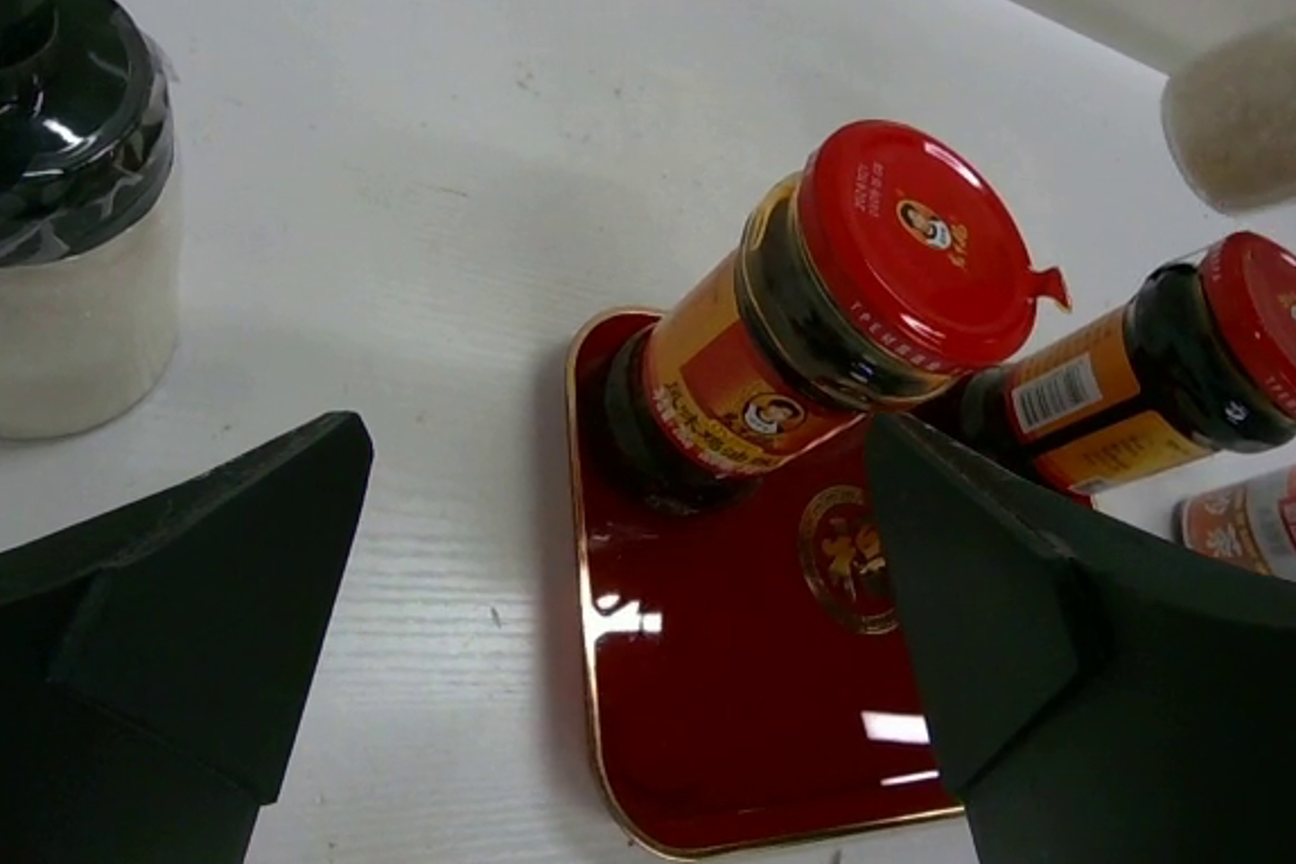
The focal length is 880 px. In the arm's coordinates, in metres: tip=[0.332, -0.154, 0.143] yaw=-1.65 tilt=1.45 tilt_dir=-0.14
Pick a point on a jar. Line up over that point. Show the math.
Jar: at (879, 278)
Going straight down, the gripper lands at: (410, 609)
Error right in the image ~ 0.057 m
Error up in the image ~ 0.044 m
Image right, in the arm's axes = (cos(yaw), sin(yaw)) = (cos(-1.65), sin(-1.65)) = (-0.079, -0.997)
Image up, in the arm's axes = (-sin(yaw), cos(yaw)) = (0.997, -0.079)
Move = error right * image right + error up * image up = 0.057 * (-0.079, -0.997) + 0.044 * (0.997, -0.079) = (0.039, -0.060) m
Target = tip + move = (0.332, -0.154) + (0.039, -0.060) = (0.371, -0.214) m
Distance to move = sqrt(0.039**2 + (-0.060)**2) = 0.072 m
Lined up already (within 0.02 m)? 0.072 >= 0.02, so no
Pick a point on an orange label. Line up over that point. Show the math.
Orange label: at (725, 407)
Going straight down, the gripper lands at: (410, 609)
Error right in the image ~ 0.058 m
Error up in the image ~ 0.043 m
Image right, in the arm's axes = (cos(yaw), sin(yaw)) = (cos(-1.65), sin(-1.65)) = (-0.079, -0.997)
Image up, in the arm's axes = (-sin(yaw), cos(yaw)) = (0.997, -0.079)
Move = error right * image right + error up * image up = 0.058 * (-0.079, -0.997) + 0.043 * (0.997, -0.079) = (0.038, -0.061) m
Target = tip + move = (0.332, -0.154) + (0.038, -0.061) = (0.370, -0.215) m
Distance to move = sqrt(0.038**2 + (-0.061)**2) = 0.072 m
Lined up already (within 0.02 m)? 0.072 >= 0.02, so no
